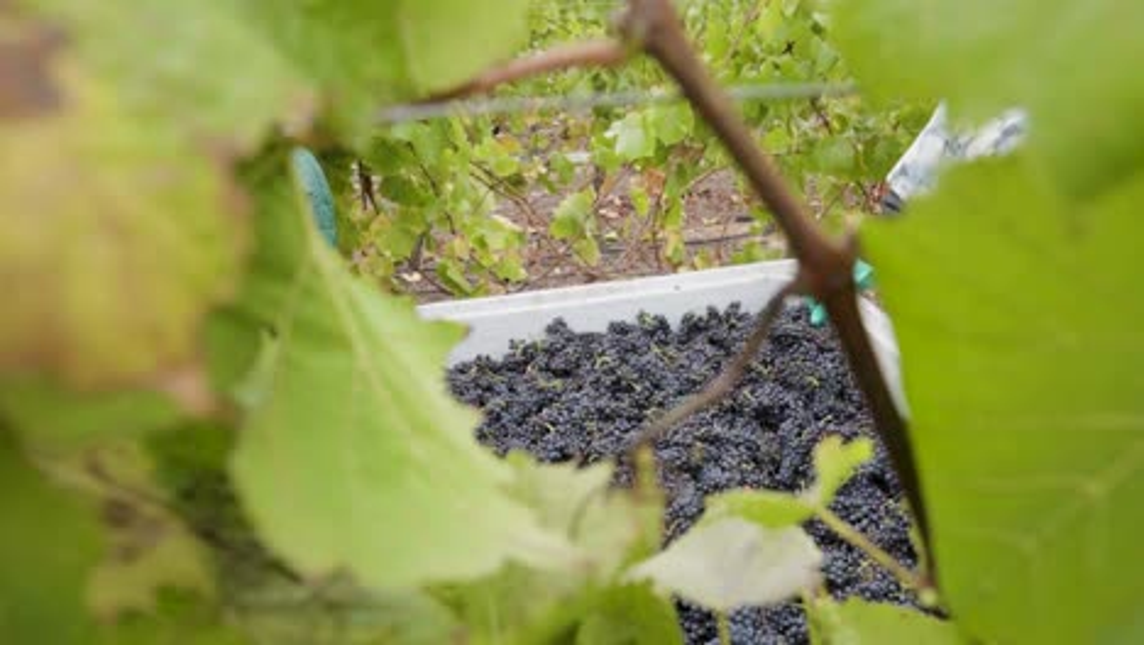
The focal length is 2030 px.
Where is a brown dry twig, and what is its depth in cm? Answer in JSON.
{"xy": [541, 67], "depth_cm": 63.5}
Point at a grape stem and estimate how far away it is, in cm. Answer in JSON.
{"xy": [722, 377], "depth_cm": 64.5}
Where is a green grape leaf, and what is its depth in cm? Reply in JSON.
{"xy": [365, 428], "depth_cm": 56.5}
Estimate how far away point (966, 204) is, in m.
0.544
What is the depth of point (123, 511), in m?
0.592
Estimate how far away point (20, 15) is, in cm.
48.9
